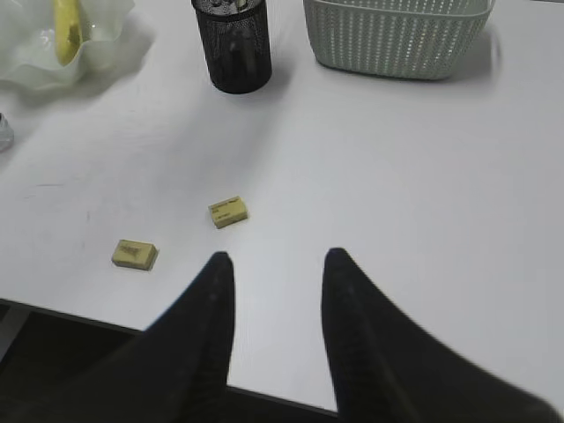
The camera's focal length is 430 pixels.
**Question:** Does the pale yellow eraser at [227, 211] measure less than 0.3 inches from side to side?
**Answer:** nope

**Question:** What does the pale yellow eraser at [227, 211] measure lengthwise?
**Answer:** approx. 1.2 inches

